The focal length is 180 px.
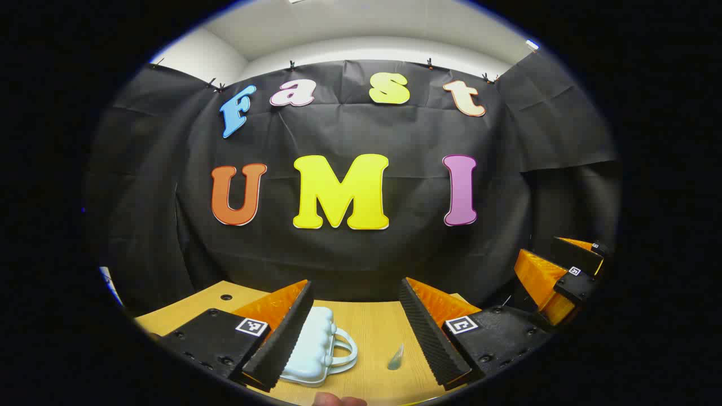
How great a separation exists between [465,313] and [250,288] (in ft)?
2.456

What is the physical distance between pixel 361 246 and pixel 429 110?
628mm

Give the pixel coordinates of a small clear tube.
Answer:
(396,357)

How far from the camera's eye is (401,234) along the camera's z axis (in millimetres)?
545

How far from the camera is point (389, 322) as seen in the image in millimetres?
385

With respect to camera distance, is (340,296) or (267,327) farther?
(340,296)

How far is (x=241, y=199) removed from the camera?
56.0cm

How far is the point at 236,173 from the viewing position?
0.564 metres

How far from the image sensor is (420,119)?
0.568m

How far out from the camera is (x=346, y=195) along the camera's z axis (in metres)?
0.553

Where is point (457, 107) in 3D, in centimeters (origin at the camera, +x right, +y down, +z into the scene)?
(40.6, -46.1, 56.0)

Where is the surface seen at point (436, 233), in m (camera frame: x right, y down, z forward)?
(0.252, 0.106, 0.545)

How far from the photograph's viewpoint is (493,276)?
0.523 metres

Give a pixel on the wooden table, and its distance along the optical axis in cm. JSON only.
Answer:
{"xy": [372, 327], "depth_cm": 36.6}

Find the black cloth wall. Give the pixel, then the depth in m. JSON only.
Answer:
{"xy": [350, 254], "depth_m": 0.546}

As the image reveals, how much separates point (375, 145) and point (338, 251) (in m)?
0.409

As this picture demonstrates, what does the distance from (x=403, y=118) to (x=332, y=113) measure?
262 millimetres

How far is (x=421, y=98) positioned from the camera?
1.880 ft

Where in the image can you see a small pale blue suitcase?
(316, 347)

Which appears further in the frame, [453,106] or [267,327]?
[453,106]
